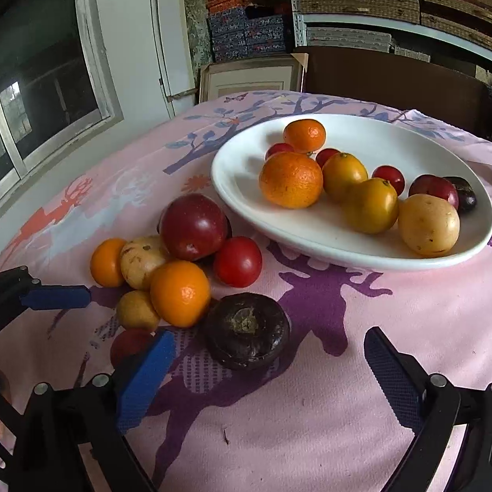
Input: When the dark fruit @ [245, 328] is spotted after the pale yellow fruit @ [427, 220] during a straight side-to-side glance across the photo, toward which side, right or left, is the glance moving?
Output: left
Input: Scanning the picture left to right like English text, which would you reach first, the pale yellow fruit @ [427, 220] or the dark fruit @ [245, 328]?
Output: the dark fruit
